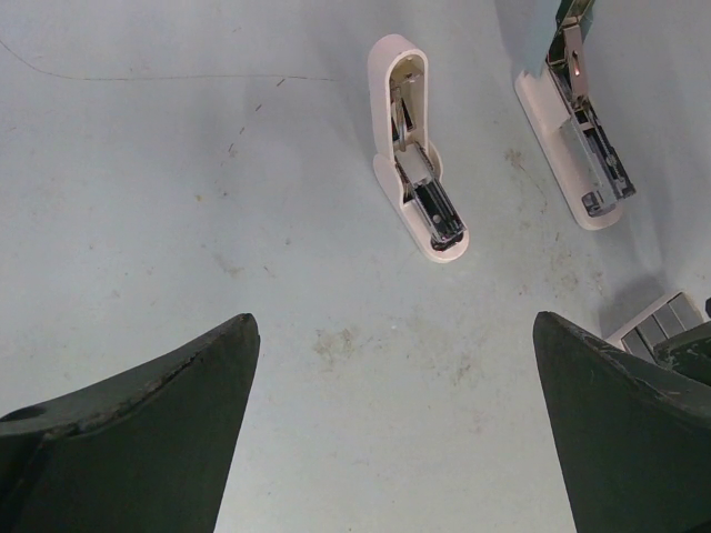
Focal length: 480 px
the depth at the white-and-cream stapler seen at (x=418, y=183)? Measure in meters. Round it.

0.24 meters.

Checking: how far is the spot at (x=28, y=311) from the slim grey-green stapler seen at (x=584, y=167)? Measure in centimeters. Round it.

28 centimeters.

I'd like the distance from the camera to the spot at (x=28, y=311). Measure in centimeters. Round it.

22 centimeters.

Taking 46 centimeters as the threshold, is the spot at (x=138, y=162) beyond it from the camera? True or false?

False.

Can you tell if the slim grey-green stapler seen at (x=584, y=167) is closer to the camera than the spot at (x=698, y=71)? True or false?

True.

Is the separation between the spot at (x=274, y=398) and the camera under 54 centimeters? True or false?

True.

